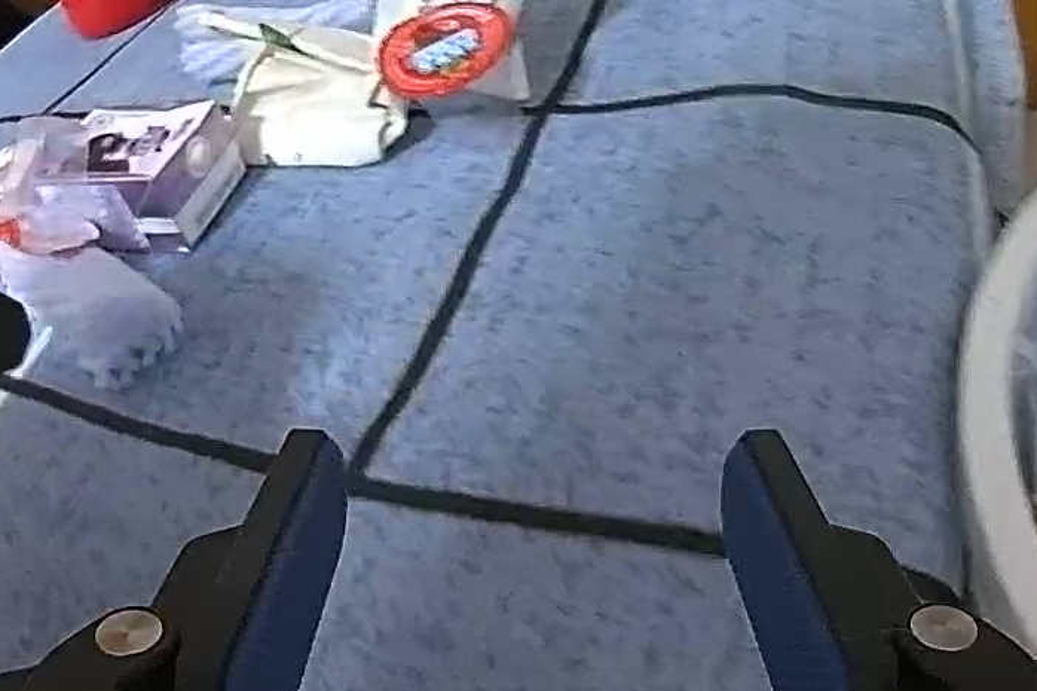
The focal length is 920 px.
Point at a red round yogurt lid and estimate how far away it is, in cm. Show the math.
Pixel: (439, 48)
Edges: (379, 71), (513, 27)
Size in the image = √((513 − 379)² + (71 − 27)²) = 141 px
Physical size ≈ 4.8 cm
Depth = focal length × physical size / size in the image = 920 × 4.8 / 141 = 31.3 cm
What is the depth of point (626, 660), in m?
0.169
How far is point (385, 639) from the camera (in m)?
0.186
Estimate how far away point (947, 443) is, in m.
0.192
